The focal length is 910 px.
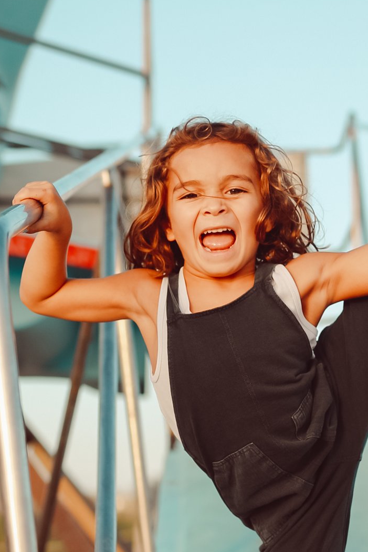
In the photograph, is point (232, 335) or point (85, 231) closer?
point (232, 335)

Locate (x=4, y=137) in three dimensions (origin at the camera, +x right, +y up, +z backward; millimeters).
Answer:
(-584, 444, -3157)

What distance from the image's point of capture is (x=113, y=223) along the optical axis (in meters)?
1.72

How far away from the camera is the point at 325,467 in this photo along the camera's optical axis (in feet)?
3.39

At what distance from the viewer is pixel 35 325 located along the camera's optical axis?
3.46 meters

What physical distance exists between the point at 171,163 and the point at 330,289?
260 millimetres

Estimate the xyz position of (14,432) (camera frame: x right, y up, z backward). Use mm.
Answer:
(-123, -114, -666)

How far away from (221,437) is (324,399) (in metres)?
0.13

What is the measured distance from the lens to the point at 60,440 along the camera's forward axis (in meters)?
2.18

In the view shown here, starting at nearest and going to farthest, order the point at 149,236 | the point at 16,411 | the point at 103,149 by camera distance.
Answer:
the point at 16,411
the point at 149,236
the point at 103,149

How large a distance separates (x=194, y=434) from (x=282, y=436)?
105 mm

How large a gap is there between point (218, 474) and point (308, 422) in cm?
12

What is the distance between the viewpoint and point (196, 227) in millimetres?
1118

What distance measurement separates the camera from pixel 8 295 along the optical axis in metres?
0.75

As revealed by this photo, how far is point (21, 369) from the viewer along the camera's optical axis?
378 centimetres

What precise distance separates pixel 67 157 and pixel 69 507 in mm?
1231

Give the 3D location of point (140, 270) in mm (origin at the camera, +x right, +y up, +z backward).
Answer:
(-55, 5, -1196)

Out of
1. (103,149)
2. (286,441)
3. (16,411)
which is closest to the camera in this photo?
(16,411)

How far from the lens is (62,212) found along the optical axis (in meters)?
1.03

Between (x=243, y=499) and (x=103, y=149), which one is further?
(x=103, y=149)

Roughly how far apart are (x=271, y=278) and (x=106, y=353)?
18.2 inches

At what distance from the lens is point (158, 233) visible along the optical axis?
123cm

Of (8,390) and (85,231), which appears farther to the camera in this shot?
(85,231)
